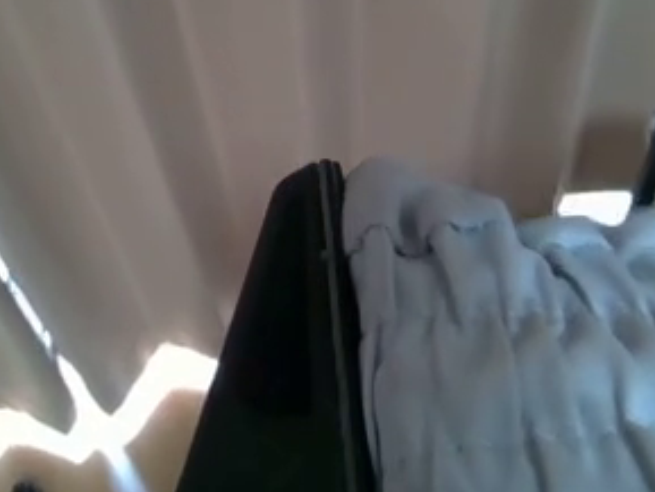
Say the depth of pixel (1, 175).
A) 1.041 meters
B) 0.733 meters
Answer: B
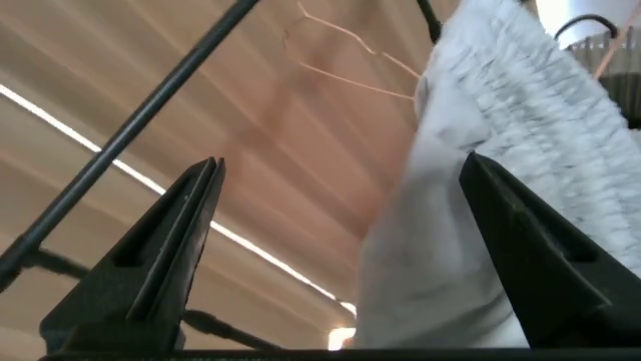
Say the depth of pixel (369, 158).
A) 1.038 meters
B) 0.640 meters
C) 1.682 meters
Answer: A
